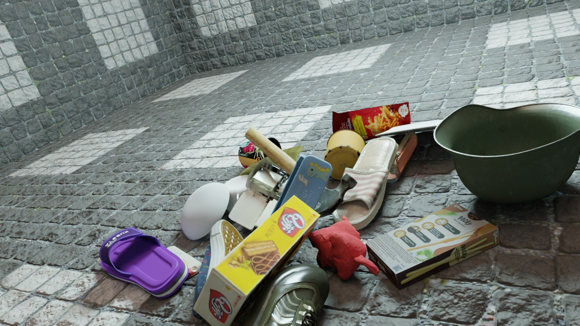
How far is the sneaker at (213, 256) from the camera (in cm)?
76.7
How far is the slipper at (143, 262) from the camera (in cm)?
85.3
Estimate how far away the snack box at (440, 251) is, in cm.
69.4
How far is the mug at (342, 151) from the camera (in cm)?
102.9
